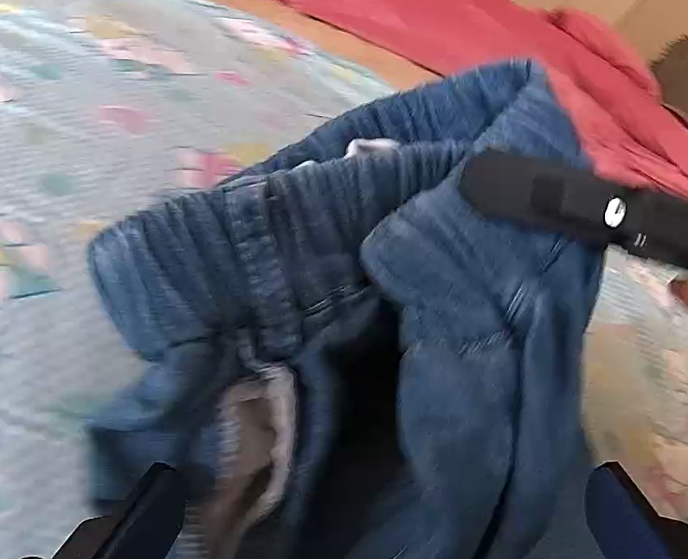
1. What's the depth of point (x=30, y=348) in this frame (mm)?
Around 166 mm
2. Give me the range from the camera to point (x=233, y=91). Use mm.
Around 381 mm
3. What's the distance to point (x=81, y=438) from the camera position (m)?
Around 0.155 m
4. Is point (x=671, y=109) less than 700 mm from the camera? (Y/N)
N
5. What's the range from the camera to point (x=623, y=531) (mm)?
Around 77 mm
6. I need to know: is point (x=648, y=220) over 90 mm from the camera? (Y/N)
Y
